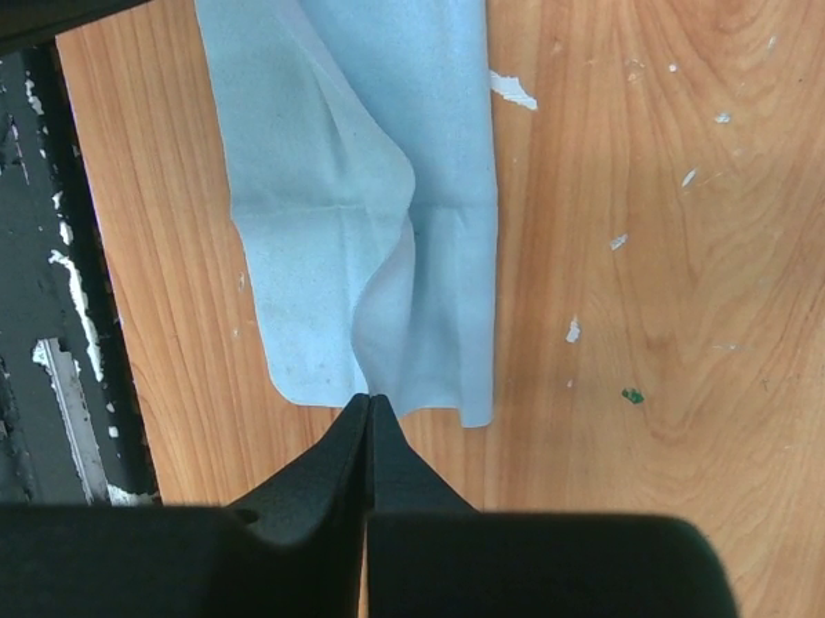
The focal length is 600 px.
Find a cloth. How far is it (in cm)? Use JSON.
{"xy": [351, 83], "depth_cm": 14.3}
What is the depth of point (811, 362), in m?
0.150
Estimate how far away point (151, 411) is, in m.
0.198
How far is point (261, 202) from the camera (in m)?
0.159
